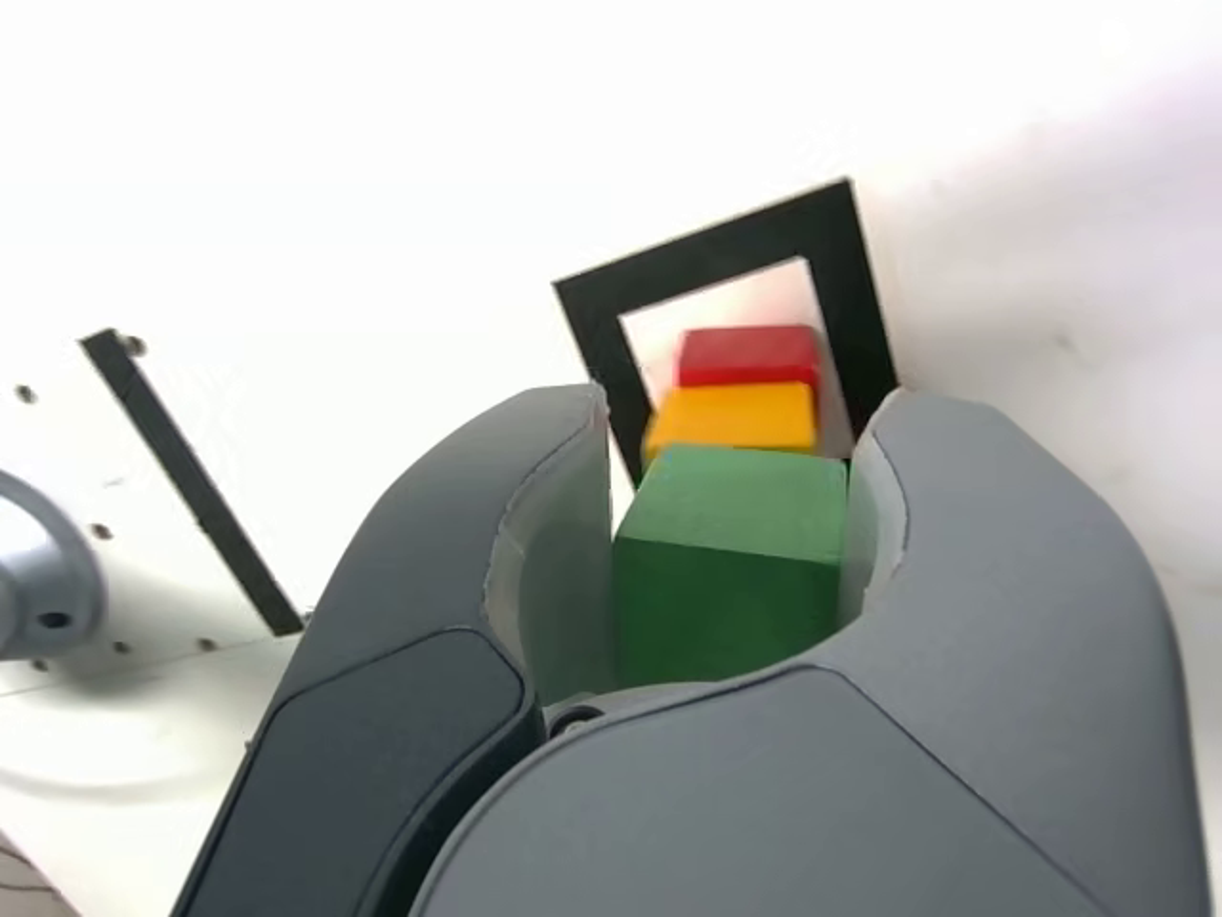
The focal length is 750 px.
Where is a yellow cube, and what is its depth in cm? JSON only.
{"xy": [707, 415], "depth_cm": 19.6}
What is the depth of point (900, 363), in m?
0.24
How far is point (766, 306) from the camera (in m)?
0.24
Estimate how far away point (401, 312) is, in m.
0.26
